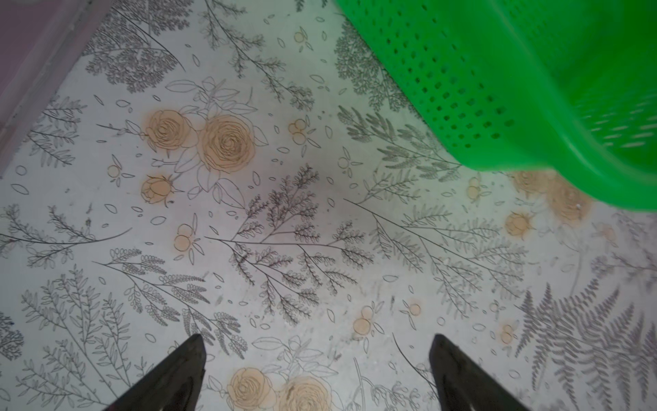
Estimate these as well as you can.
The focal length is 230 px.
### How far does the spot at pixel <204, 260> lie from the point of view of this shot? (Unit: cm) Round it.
16cm.

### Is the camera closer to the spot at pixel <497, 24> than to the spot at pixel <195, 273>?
Yes.

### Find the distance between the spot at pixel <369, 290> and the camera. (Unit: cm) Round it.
17cm.

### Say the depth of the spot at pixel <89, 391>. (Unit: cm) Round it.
15cm.

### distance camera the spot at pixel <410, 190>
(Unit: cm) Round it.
17cm.

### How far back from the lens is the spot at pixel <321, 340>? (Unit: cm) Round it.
16cm.

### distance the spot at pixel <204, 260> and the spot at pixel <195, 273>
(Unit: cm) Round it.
1cm.

